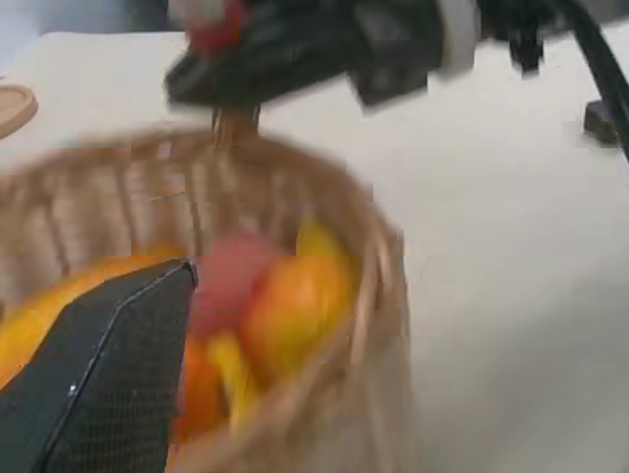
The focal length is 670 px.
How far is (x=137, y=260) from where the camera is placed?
301mm

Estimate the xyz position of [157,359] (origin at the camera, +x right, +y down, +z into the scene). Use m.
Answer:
(-0.020, 0.015, 0.085)

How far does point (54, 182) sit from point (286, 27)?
13.9 cm

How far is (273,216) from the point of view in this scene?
28.6 centimetres

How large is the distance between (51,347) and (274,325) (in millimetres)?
169

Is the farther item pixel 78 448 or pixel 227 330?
pixel 227 330

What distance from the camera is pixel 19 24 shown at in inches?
33.76

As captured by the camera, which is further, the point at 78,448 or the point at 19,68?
the point at 19,68

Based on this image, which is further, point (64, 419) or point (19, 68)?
point (19, 68)

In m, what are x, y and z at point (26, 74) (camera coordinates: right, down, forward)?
(-0.342, -0.192, 0.802)

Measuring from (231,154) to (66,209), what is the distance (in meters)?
0.083

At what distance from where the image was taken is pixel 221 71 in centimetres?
25.2

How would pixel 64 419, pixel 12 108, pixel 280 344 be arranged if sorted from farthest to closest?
pixel 12 108, pixel 280 344, pixel 64 419

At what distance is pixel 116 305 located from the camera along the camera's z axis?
0.077 metres

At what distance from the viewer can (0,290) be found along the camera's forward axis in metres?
0.308

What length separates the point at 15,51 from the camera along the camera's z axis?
2.811 ft

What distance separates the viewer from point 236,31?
0.809ft

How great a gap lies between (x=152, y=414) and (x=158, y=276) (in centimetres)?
1.8

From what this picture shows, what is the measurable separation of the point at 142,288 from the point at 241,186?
21.4 cm

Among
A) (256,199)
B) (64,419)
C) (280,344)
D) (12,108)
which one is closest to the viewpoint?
(64,419)

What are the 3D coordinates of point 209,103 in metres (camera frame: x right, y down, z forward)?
(-0.042, -0.053, 0.267)

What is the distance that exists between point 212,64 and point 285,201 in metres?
0.063

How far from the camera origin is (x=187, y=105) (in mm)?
268
